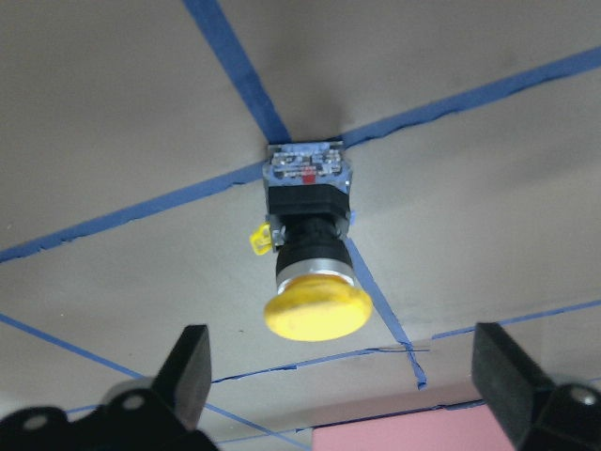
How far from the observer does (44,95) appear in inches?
6.62

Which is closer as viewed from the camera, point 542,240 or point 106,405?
point 106,405

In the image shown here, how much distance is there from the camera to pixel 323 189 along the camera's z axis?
176 millimetres

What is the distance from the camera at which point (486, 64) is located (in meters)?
0.168

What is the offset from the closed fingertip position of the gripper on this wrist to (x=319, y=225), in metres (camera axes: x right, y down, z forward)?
(-0.007, -0.038, 0.007)

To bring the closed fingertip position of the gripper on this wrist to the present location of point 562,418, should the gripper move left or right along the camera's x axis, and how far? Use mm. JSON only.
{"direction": "right", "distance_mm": 41}

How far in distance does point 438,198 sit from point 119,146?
0.513 ft

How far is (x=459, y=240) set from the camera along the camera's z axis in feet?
0.859

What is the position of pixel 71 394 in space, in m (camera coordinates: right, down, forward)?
(-0.230, 0.166, 0.426)

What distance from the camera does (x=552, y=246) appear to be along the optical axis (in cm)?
27.4

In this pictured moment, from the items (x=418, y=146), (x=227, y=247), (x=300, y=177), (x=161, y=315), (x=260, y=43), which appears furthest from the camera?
(x=161, y=315)

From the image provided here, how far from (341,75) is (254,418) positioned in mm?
478

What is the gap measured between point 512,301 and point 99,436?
0.309 metres

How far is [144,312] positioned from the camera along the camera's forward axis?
1.011 ft

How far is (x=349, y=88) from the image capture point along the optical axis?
0.570 ft

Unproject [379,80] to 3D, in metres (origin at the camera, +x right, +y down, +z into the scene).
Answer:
(0.028, -0.056, 0.171)

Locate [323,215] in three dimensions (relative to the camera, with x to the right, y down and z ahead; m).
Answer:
(0.006, -0.003, 0.170)

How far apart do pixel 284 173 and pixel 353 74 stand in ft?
0.155

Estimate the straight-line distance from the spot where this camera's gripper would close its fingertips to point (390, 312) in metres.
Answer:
0.183

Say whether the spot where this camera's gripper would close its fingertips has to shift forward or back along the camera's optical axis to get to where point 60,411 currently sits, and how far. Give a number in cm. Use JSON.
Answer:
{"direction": "back", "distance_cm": 6.3}

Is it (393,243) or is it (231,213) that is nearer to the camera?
(231,213)

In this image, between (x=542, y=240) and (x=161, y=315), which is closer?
(x=542, y=240)

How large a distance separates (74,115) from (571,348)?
44.8 cm

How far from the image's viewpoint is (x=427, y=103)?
0.596 feet

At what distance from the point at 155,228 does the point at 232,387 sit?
0.863 ft

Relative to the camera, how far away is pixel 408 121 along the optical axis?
0.189 metres

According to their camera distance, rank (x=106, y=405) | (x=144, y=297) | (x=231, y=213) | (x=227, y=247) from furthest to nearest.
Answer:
(x=144, y=297) → (x=227, y=247) → (x=231, y=213) → (x=106, y=405)
